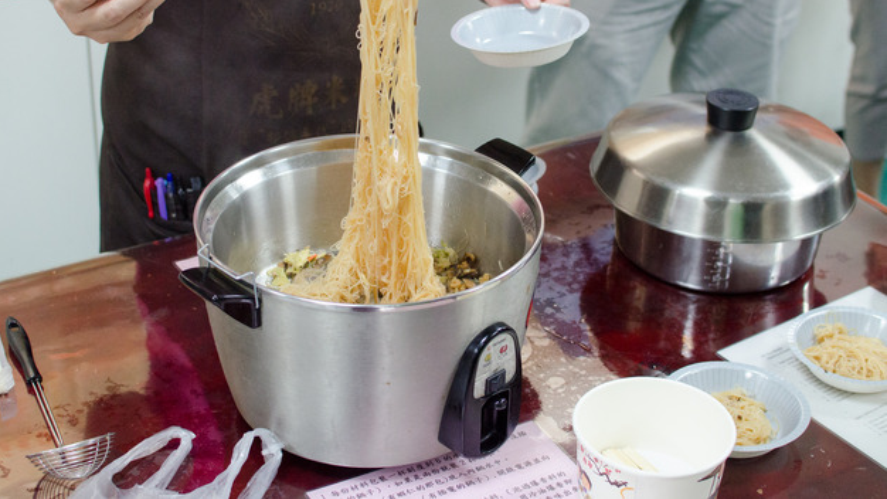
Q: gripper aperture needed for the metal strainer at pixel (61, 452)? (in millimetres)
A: 76
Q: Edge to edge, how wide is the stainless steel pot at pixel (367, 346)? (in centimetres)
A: 28
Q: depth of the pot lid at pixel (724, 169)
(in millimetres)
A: 1387
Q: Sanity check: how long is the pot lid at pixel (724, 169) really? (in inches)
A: 10
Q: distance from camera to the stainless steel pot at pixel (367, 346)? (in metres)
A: 1.10
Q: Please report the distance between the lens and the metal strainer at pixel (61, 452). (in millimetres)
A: 1206
